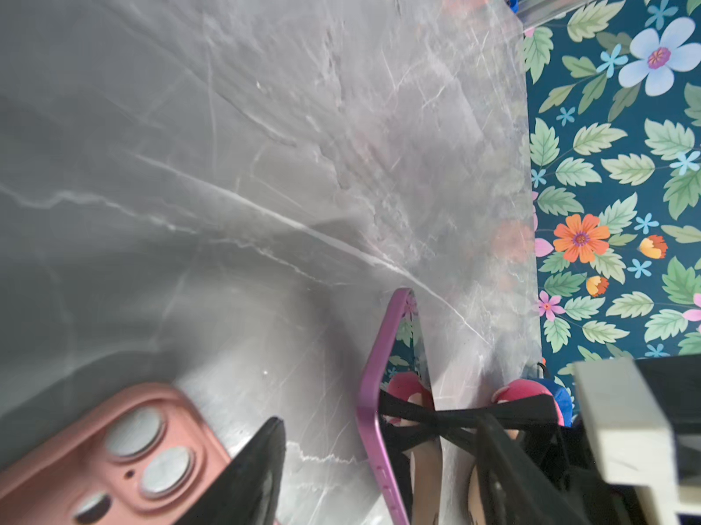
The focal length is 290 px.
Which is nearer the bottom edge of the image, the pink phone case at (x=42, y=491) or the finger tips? The pink phone case at (x=42, y=491) is nearer the bottom of the image than the finger tips.
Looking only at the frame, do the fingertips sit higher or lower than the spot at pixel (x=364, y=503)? The fingertips are higher in the frame.
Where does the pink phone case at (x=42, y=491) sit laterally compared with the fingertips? Close to 9.2 cm left.
